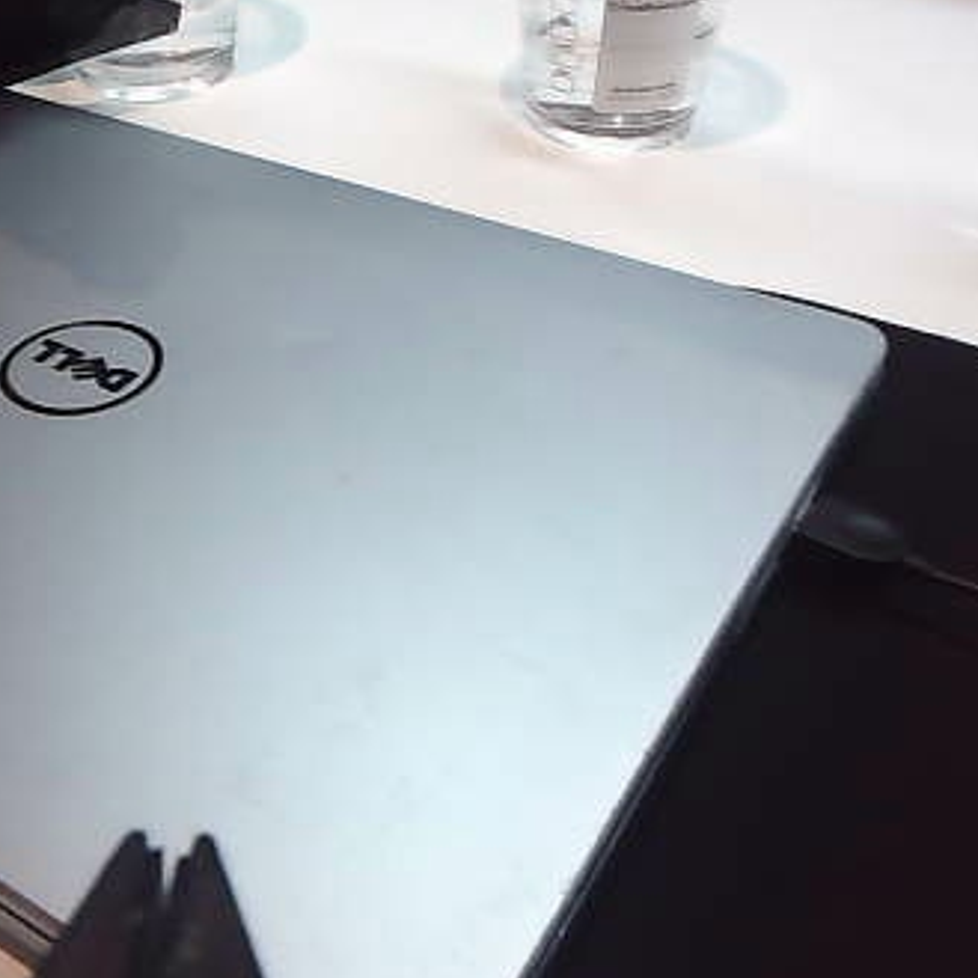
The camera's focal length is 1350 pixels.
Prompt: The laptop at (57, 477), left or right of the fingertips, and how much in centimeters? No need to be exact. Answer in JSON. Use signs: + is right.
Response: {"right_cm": -5}

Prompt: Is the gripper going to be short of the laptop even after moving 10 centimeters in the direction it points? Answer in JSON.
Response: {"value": true}

